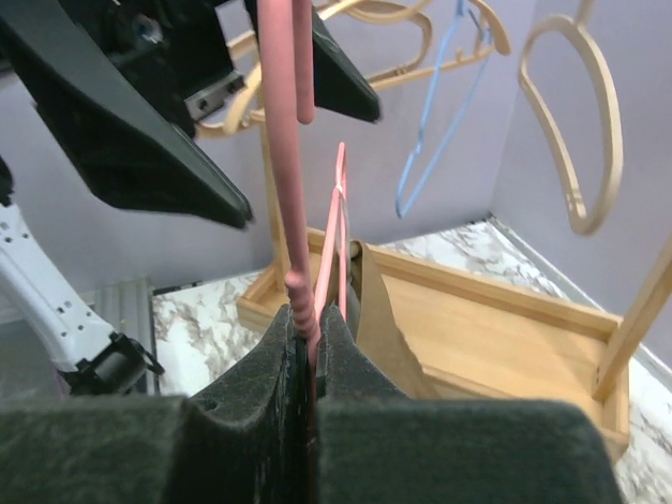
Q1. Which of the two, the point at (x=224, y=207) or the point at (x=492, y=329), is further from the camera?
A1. The point at (x=492, y=329).

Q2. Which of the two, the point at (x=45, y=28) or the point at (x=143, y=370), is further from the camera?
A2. The point at (x=143, y=370).

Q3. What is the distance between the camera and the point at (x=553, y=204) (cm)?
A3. Roughly 87.5 cm.

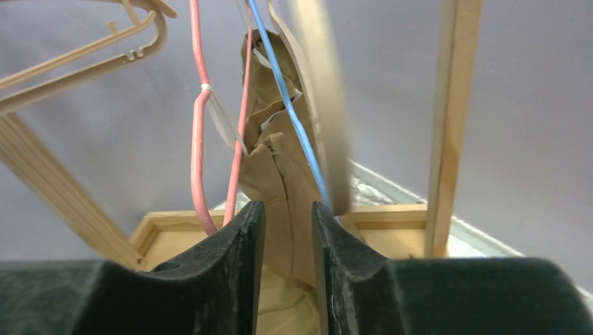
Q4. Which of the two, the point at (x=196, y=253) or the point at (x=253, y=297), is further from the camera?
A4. The point at (x=253, y=297).

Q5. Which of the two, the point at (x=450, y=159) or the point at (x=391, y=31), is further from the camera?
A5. The point at (x=391, y=31).

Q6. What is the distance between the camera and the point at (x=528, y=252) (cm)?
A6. Roughly 44.7 cm.

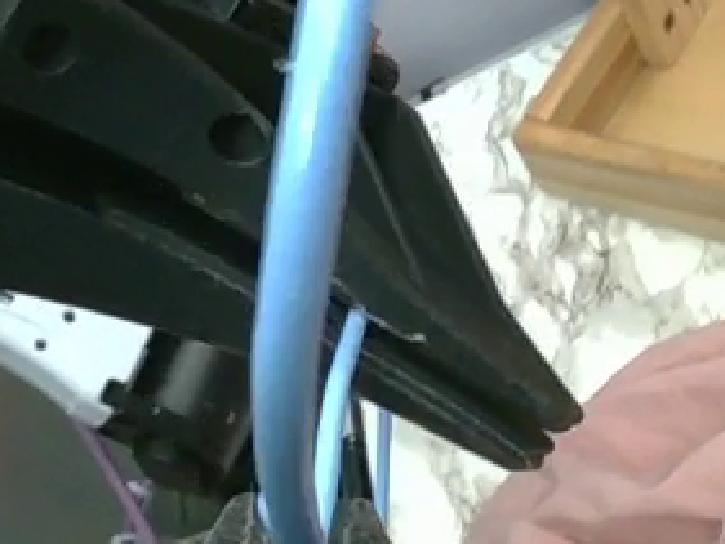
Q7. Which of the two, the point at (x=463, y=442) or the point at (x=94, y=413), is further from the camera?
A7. The point at (x=94, y=413).

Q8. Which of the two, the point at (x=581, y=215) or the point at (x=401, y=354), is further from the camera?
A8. The point at (x=581, y=215).

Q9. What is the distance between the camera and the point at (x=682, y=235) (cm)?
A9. Roughly 59.8 cm.

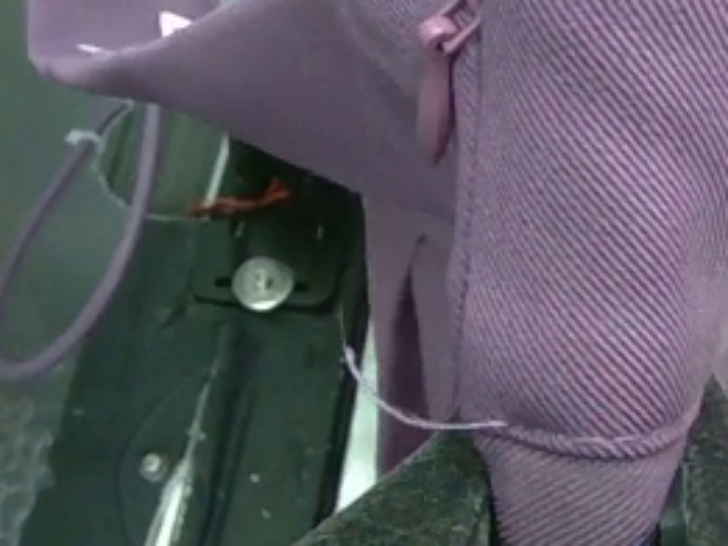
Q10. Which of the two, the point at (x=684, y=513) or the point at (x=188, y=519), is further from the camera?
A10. The point at (x=188, y=519).

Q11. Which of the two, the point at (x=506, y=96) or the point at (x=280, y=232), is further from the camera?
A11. The point at (x=280, y=232).

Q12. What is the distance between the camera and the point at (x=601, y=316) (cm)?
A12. Roughly 10.0 cm.

